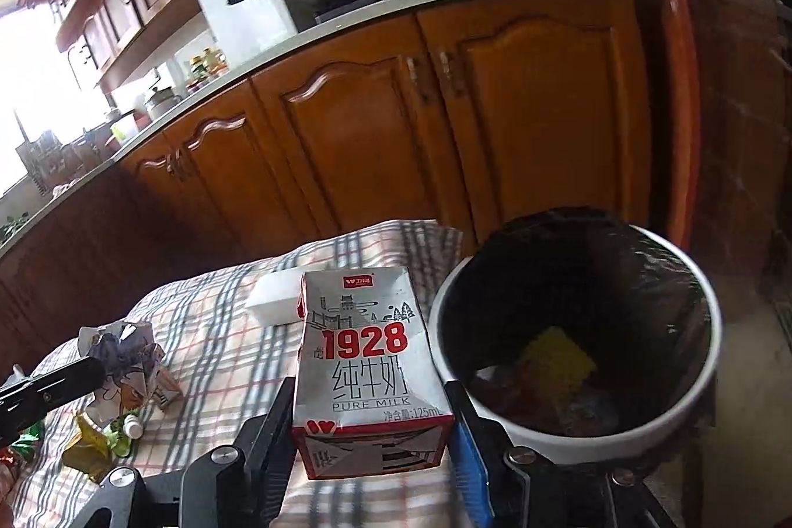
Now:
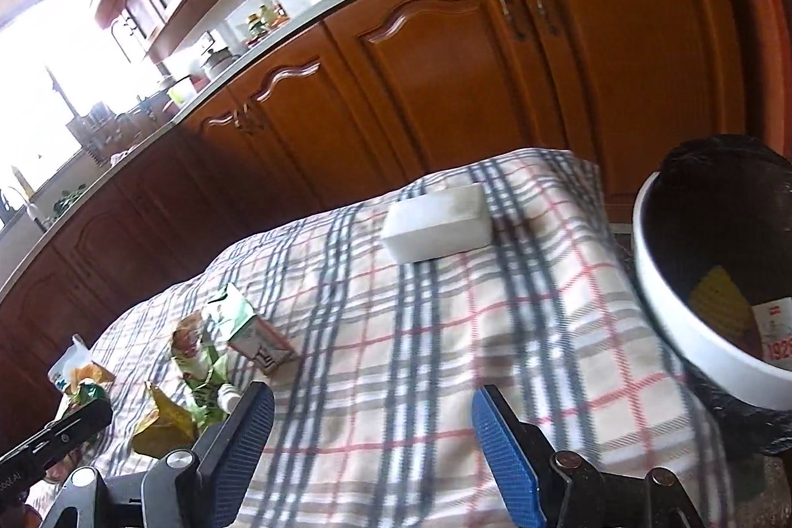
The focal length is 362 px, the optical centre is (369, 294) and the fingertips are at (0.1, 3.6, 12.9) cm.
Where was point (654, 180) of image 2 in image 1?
[475, 255]
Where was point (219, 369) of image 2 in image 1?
[128, 403]
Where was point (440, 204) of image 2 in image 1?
[292, 281]
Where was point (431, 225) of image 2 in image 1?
[281, 298]
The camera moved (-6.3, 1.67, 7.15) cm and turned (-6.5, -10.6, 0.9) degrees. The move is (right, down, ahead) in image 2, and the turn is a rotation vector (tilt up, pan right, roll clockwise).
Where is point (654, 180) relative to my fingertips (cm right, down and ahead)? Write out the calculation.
In image 1: (475, 255)
Lens distortion: too large to triangulate
Depth: about 17.3 cm
Right of the camera: about 18.7 cm
Down from the camera: about -7.4 cm
Offset = (right, down, depth) - fingertips = (18.7, -7.4, 17.3) - (0.1, 3.6, 12.9) = (18.6, -11.0, 4.4) cm
Would closing now pinch that exact spot? no
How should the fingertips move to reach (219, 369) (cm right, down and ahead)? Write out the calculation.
In image 1: (128, 403)
Lens distortion: too large to triangulate
Depth: about 25.8 cm
Right of the camera: about -11.6 cm
Down from the camera: about 5.8 cm
Offset = (right, down, depth) - fingertips = (-11.6, 5.8, 25.8) - (0.1, 3.6, 12.9) = (-11.7, 2.2, 12.9) cm
Would closing now pinch that exact spot? no
